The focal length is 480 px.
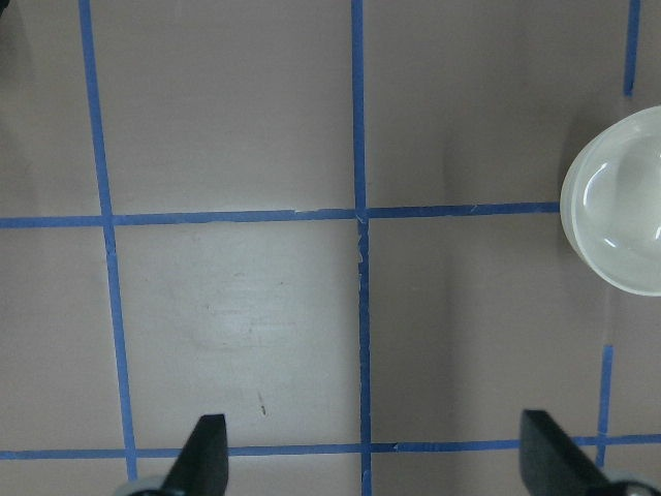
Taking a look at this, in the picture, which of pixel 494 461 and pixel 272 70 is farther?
pixel 494 461

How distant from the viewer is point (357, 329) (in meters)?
0.47

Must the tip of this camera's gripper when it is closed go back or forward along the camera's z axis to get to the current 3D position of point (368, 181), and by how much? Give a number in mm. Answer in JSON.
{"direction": "forward", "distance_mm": 285}

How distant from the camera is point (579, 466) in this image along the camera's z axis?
0.11 metres

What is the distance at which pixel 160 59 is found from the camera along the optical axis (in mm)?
428

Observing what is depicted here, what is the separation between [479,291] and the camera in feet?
1.52

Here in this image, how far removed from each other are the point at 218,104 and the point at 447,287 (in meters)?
0.27

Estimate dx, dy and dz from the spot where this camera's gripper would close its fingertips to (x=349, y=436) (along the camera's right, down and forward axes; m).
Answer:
(0.004, 0.132, 0.326)

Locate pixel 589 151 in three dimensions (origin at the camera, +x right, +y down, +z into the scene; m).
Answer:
(0.198, -0.076, 0.369)

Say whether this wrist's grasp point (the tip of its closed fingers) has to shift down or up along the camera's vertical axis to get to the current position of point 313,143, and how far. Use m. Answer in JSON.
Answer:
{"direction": "up", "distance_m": 0.155}

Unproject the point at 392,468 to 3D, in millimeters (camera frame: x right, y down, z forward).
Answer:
(61, 225, 492)

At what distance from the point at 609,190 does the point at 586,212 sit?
30mm

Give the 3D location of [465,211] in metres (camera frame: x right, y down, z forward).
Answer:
(0.124, -0.036, 0.449)

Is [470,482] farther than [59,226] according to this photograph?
Yes

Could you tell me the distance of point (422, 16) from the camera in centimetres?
42.1

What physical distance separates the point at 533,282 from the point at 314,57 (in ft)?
0.96

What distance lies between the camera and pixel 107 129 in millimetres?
438

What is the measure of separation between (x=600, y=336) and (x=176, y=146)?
44.6 centimetres

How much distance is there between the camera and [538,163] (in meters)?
0.44

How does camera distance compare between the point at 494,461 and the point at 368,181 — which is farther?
the point at 494,461

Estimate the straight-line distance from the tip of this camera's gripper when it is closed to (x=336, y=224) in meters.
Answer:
0.30

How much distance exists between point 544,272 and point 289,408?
11.16 inches

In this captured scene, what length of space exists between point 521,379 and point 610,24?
33.9 cm

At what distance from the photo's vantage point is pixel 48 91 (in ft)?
1.42

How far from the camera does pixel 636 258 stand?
0.46 m
